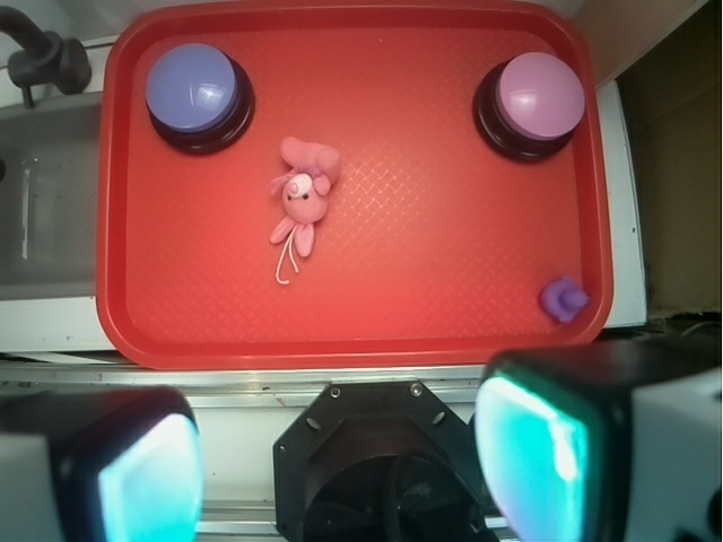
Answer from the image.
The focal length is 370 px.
Prompt: Tell me the distance from the viewpoint to the spot at <408, 227>. Round it.
Response: Roughly 0.30 m from the viewpoint.

Prompt: Between the spot at <286, 311> and the spot at <511, 303>, how far is it? Round it.
Response: About 0.18 m.

Prompt: What is the direct line distance between the spot at <377, 331> and the spot at <636, 212>? Round it.
Response: I'd say 0.26 m.

Prompt: What is the depth value of the spot at <128, 210>? Round it.
Response: I'd say 0.30 m.

Prompt: How far are the spot at <128, 210> and the spot at <408, 227> from each other? Round it.
Response: Straight line: 0.23 m.

